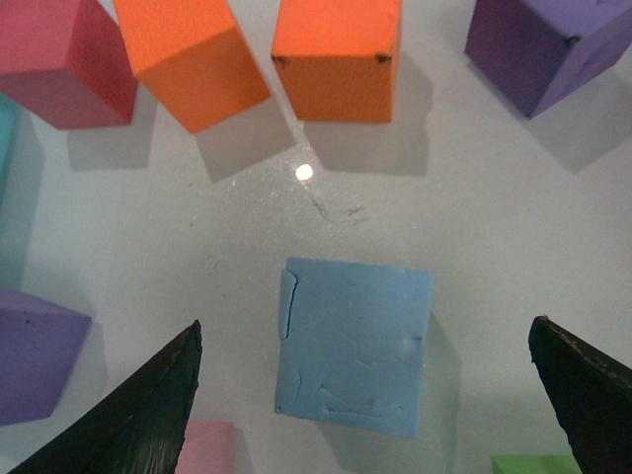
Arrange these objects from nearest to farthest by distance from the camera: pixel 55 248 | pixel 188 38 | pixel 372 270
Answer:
pixel 372 270 → pixel 188 38 → pixel 55 248

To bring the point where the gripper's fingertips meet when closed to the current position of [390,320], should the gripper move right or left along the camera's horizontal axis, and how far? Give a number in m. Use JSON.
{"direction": "right", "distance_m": 0.019}

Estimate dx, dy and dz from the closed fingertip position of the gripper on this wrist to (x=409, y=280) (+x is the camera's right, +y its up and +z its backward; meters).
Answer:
(0.027, 0.008, -0.046)

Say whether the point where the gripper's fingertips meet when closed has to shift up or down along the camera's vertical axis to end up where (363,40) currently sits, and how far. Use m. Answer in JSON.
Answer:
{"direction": "up", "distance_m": 0.114}

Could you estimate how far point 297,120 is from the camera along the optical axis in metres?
0.246

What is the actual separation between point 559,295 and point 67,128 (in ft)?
1.079

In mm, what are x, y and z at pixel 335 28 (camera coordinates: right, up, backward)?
(9, 100, -183)

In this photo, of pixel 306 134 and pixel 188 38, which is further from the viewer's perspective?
pixel 306 134

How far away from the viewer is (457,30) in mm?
243

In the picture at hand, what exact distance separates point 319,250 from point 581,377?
0.504ft

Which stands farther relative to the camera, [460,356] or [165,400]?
[460,356]

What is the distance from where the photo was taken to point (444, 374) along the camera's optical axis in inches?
7.72

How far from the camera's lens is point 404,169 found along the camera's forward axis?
22.7cm

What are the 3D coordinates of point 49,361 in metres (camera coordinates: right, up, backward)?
(-0.148, -0.067, -0.216)

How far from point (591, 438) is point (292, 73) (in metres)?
0.186

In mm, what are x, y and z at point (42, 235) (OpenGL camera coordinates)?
(-185, 4, -263)

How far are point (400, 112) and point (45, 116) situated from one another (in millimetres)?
236

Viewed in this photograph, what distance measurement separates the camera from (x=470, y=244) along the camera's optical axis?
0.210 m

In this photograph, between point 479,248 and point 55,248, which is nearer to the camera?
point 479,248

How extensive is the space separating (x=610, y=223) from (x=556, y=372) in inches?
5.99

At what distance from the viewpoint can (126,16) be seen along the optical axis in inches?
8.10

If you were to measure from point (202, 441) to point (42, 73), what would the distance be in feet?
0.702

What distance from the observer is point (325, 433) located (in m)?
0.199

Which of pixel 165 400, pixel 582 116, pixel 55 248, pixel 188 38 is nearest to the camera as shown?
pixel 165 400

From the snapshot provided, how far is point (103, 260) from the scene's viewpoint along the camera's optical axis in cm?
24.9

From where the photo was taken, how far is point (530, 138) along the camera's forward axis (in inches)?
8.59

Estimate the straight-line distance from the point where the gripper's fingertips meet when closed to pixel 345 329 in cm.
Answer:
4.7
